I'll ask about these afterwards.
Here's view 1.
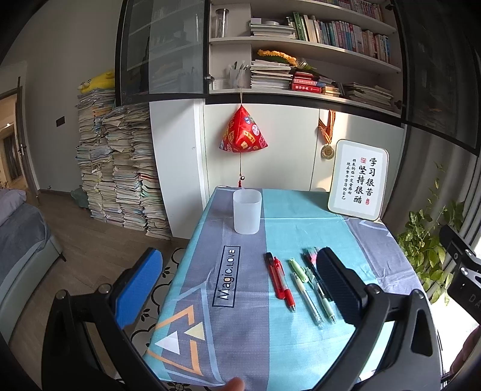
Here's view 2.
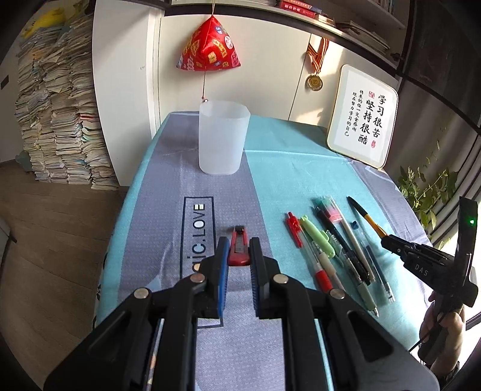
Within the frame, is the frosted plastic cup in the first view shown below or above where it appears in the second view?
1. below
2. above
1
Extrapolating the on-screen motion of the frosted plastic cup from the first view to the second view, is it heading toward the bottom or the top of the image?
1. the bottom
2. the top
2
